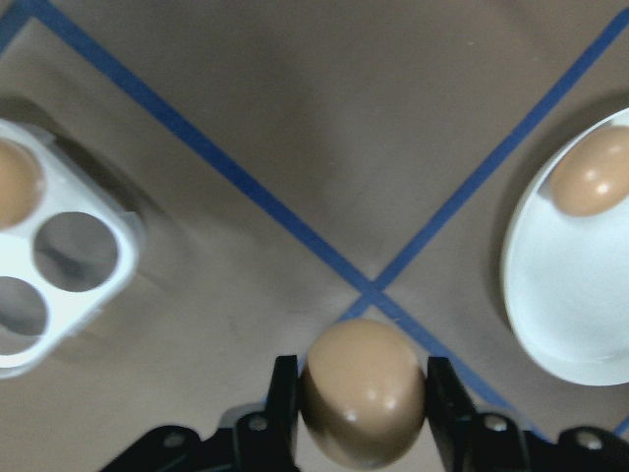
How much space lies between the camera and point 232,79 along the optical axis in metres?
0.239

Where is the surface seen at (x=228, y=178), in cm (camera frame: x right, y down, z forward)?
(-5.0, -3.2, 25.1)

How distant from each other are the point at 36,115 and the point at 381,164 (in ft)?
0.600

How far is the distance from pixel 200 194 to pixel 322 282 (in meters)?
0.089

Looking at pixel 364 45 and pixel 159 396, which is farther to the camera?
pixel 159 396

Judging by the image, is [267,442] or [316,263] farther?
[316,263]

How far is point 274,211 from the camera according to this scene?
0.261 m

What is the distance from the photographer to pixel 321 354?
0.146m

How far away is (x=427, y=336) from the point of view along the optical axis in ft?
0.983

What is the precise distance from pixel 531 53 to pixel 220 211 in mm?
202

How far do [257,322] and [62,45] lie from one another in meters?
0.178

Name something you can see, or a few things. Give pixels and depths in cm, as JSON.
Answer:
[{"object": "tray", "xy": [69, 296], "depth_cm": 22.1}, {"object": "plate", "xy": [561, 304], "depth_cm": 30.6}]

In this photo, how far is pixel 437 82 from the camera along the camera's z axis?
0.850ft

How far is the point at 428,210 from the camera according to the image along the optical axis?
0.278m

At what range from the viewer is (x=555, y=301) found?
305 mm

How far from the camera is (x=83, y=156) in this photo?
0.235 metres

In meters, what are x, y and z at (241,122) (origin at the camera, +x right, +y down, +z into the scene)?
(-0.042, -0.061, 0.245)

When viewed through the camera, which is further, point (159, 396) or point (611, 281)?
point (611, 281)
